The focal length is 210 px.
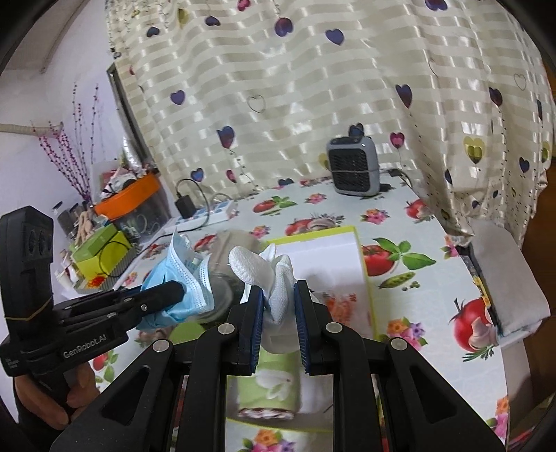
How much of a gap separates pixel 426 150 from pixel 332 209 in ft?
1.02

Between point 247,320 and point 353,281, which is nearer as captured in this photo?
point 247,320

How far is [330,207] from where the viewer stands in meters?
0.46

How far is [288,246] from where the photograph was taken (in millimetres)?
360

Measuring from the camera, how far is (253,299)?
0.10m

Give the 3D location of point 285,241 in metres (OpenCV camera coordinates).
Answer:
(0.015, 0.013, 0.358)

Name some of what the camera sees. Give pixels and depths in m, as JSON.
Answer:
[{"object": "white sock", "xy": [268, 275], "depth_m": 0.129}, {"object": "green rolled cloth", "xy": [269, 386], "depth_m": 0.158}]

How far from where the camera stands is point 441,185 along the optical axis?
1.374ft

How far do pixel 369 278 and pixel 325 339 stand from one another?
226 mm

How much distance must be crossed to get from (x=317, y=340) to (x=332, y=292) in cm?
21.0

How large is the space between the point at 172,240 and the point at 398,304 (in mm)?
253

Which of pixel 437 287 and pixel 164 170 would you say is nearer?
pixel 437 287

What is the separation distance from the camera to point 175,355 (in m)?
0.06

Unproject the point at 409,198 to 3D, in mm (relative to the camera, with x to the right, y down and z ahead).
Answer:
(279, -74, 384)

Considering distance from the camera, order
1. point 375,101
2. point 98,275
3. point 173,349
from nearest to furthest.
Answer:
point 173,349
point 375,101
point 98,275

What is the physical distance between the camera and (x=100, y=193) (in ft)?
1.97

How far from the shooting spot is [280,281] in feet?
0.42

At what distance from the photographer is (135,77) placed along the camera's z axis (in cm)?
45.0
